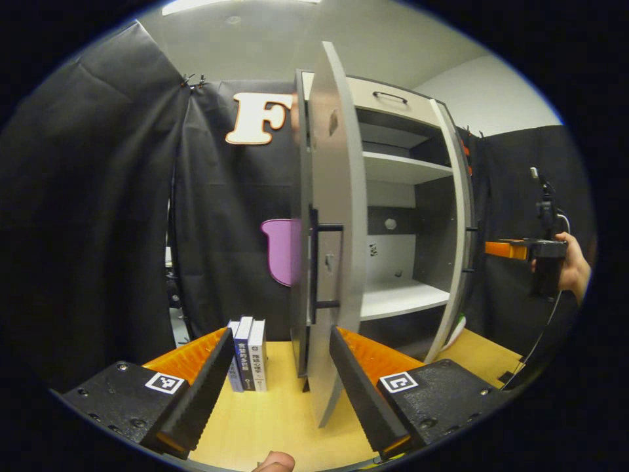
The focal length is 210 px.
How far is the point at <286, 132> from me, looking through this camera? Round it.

Close to 74 centimeters.

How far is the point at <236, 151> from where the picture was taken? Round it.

70 centimeters.

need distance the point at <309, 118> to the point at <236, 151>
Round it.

41 centimeters

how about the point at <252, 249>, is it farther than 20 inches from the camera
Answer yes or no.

Yes.

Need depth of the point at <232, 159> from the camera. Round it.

It's about 70 centimeters away.

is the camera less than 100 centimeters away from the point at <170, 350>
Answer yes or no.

Yes.

